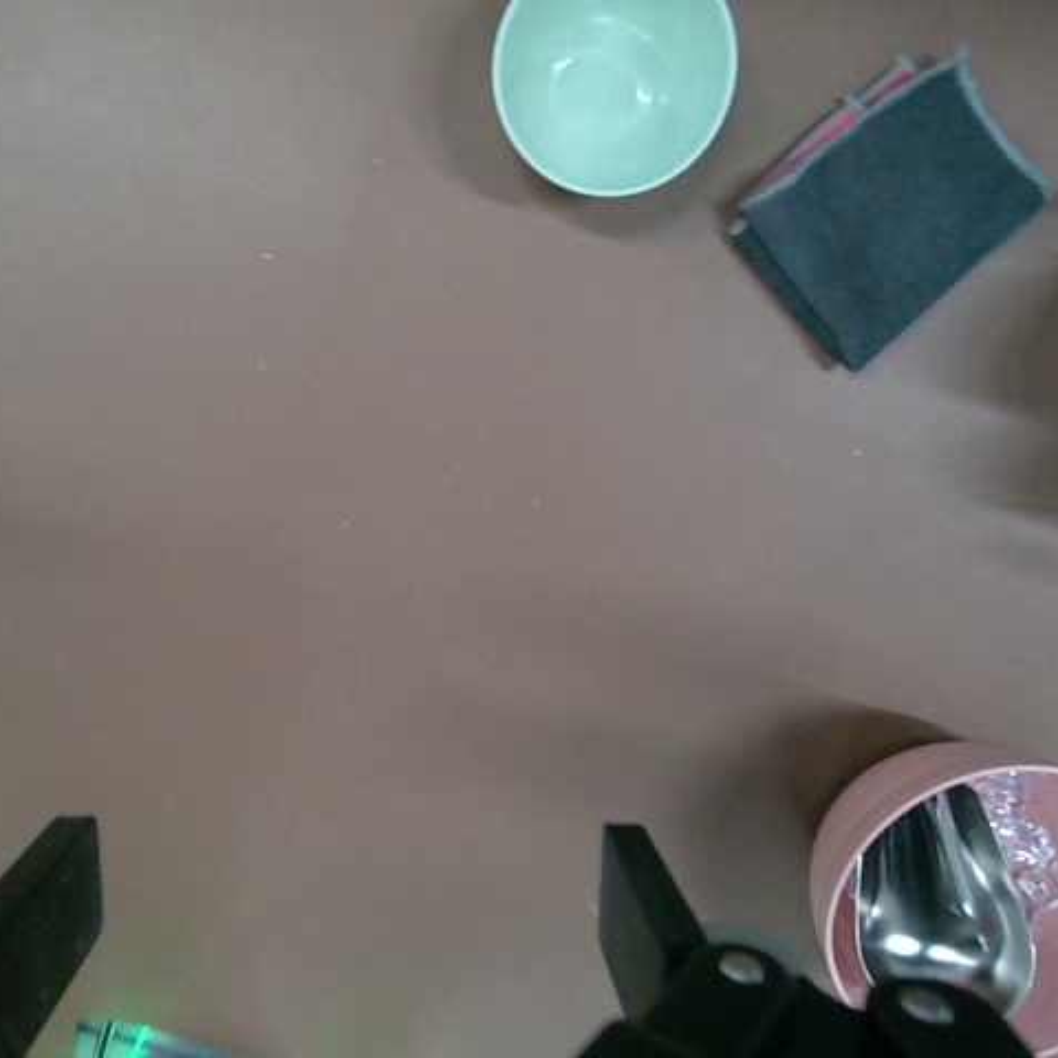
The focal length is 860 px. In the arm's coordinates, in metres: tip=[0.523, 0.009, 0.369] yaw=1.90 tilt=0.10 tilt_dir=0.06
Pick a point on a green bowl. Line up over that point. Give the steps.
Green bowl: pixel (616, 89)
Where the gripper would land: (405, 505)
Gap right in the image ≈ 0.117 m
Gap up in the image ≈ 0.232 m
Image right, in the arm's axes = (cos(yaw), sin(yaw)) = (cos(1.90), sin(1.90)) = (-0.323, 0.946)
Image up, in the arm's axes = (-sin(yaw), cos(yaw)) = (-0.946, -0.323)
Move = gap right × image right + gap up × image up = 0.117 × (-0.323, 0.946) + 0.232 × (-0.946, -0.323) = (-0.257, 0.036) m
New position = tip + move = (0.523, 0.009) + (-0.257, 0.036) = (0.266, 0.045) m
Length of the move = √((-0.257)² + 0.036²) = 0.260 m
Lined up before moving (within 0.02 m)? 0.260 ≥ 0.02, so no
